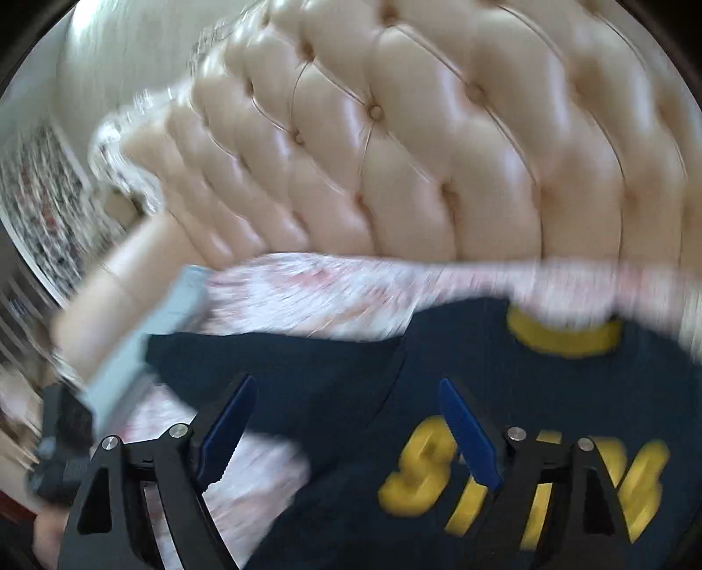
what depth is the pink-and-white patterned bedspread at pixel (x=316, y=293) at 0.334 m
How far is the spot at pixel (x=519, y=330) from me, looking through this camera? 0.187 m
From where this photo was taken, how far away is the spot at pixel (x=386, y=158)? 0.304 m
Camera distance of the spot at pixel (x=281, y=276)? 0.399 m
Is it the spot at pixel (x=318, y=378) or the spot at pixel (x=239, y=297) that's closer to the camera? The spot at pixel (x=318, y=378)
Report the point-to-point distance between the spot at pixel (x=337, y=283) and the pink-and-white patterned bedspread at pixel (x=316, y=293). 0.031 m
